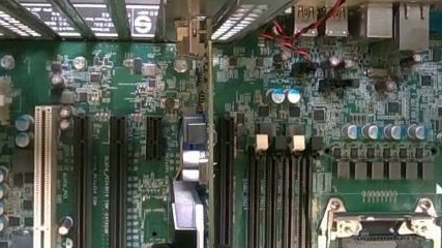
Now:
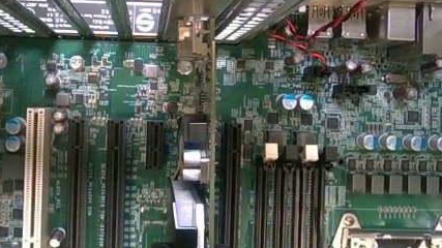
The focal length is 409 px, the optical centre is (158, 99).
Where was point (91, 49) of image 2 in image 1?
[93, 50]
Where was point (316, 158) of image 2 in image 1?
[303, 148]
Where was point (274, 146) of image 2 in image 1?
[265, 137]
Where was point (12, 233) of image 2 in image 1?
[23, 222]
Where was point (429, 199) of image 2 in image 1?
[409, 184]
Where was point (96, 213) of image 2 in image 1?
[101, 202]
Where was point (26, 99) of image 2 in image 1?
[33, 98]
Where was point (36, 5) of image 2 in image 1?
[41, 10]
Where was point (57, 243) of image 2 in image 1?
[65, 230]
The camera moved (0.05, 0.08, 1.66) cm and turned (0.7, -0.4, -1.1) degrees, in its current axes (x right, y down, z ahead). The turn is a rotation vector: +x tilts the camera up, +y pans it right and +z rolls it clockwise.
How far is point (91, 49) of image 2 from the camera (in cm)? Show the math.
In image 1: (93, 50)
Lens distortion: small
Without the rotation = (93, 50) rotated by (-0.7, 0.4, 1.1) degrees = (97, 54)
Parallax in x = 97 − 91 = 6 px, too small to triangulate
Depth by eye ≈ 22.2 cm
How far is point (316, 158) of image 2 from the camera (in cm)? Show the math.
In image 1: (303, 148)
Lens distortion: small
Without the rotation = (303, 148) rotated by (-0.7, 0.4, 1.1) degrees = (305, 156)
Parallax in x = 305 − 316 = -11 px
Pixels from centre = 305 − 158 = 147 px
Depth = (focal length × move right − pixels from centre × move ahead) ÷ parallax = (409 × 0.05 − 147 × 1.66) ÷ (-11) = (20.45 − 244.02) ÷ (-11) = -223.57 ÷ (-11) = 20.3 cm
